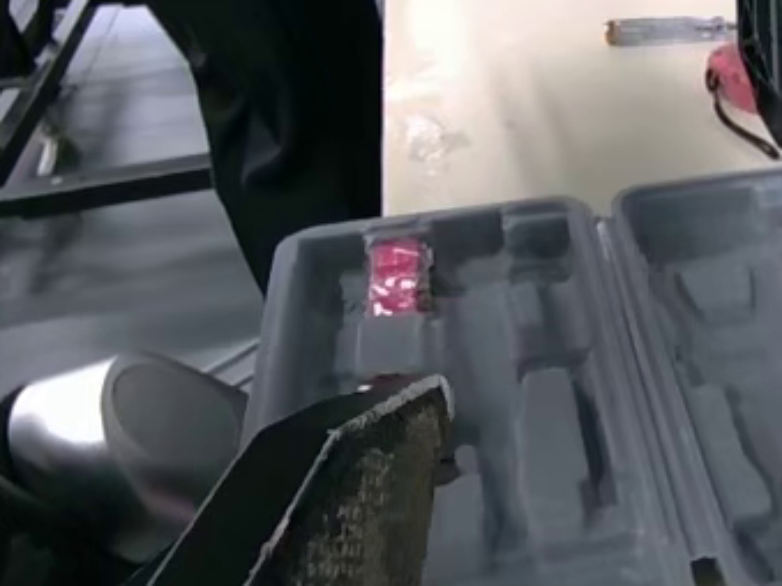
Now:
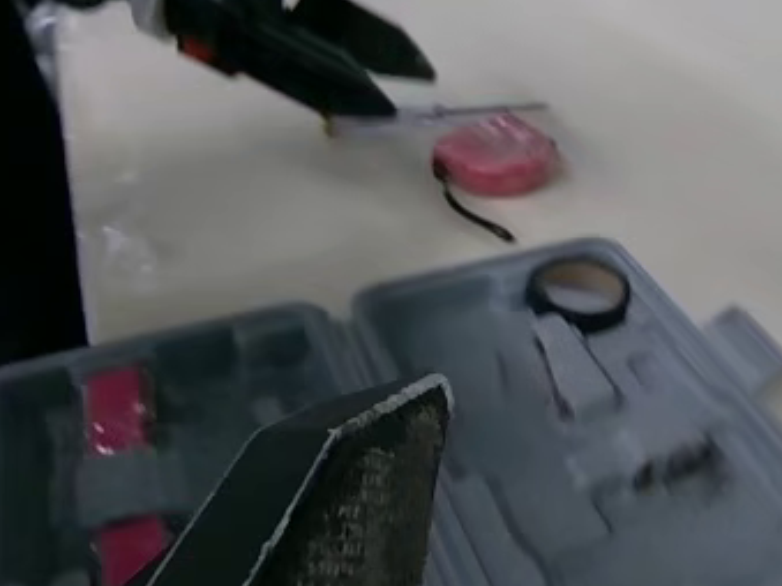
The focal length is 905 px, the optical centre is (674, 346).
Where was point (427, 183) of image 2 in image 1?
[701, 94]
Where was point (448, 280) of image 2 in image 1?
[709, 189]
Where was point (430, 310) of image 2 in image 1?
[688, 217]
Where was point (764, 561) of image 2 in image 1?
out of view
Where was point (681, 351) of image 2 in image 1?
out of view
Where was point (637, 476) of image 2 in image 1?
out of view
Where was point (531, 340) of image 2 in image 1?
out of view
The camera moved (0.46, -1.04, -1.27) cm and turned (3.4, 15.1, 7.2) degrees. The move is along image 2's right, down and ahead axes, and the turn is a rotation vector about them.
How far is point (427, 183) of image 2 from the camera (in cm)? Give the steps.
Match in image 1: (701, 94)
Lens distortion: small
Without the rotation = (701, 94) rotated by (-3.4, -15.1, -7.2) degrees = (431, 158)
Parallax in y = 158 - 183 = -25 px
Pixels from centre = 158 - 346 = -188 px
Depth = (focal length · move down - pixels from centre · move ahead) / parallax = (905 · (-1.04) - (-188) · (-1.27)) / (-25) = (-941.2 - 238.76) / (-25) = -1179.96 / (-25) = 47.2 cm
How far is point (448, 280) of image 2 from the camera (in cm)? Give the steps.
Match in image 1: (709, 189)
Lens distortion: small
Without the rotation = (709, 189) rotated by (-3.4, -15.1, -7.2) degrees = (451, 252)
Parallax in y = 252 - 280 = -28 px
Pixels from centre = 252 - 346 = -94 px
Depth = (focal length · move down - pixels from centre · move ahead) / parallax = (905 · (-1.04) - (-94) · (-1.27)) / (-28) = (-941.2 - 119.38) / (-28) = -1060.58 / (-28) = 37.9 cm
